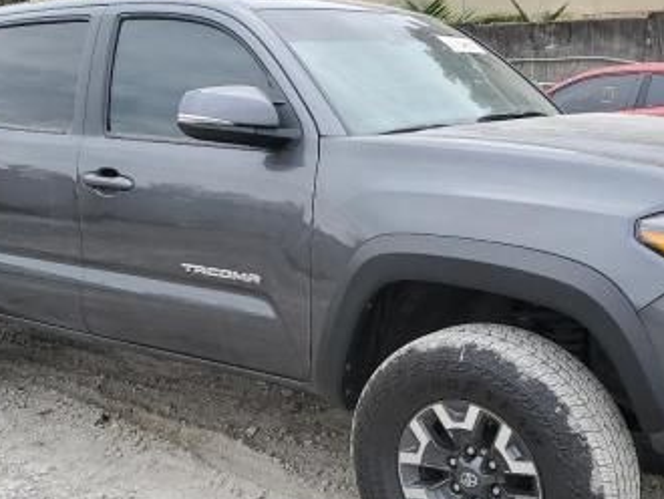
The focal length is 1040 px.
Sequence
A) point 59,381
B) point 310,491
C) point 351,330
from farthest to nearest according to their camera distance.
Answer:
point 59,381 → point 310,491 → point 351,330

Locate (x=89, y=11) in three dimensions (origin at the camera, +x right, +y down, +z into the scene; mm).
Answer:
(-946, -928, 4087)

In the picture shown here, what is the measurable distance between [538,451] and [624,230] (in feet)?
2.06

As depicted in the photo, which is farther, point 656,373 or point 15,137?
point 15,137

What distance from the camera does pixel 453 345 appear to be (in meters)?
2.91

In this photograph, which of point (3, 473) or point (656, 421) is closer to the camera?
point (656, 421)

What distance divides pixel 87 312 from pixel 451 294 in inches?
58.9

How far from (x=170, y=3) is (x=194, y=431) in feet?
5.81

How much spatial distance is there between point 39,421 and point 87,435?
0.32 meters

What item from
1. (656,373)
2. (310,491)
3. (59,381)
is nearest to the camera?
(656,373)

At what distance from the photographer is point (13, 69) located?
171 inches

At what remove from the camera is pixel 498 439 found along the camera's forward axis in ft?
9.38

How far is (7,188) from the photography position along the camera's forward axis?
413 cm

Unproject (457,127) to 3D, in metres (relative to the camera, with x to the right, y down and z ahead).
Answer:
(0.41, -0.40, 3.44)

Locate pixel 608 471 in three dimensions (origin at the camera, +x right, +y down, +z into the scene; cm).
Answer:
(72, 58, 268)

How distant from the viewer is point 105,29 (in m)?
3.98

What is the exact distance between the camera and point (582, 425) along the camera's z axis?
106 inches

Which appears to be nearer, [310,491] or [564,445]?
[564,445]

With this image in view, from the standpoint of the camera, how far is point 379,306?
322cm

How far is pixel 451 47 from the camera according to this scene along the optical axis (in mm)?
4150

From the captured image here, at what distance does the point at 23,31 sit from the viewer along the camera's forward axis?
4.36 meters

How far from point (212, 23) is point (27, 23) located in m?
1.09

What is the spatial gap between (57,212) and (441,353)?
1761 millimetres
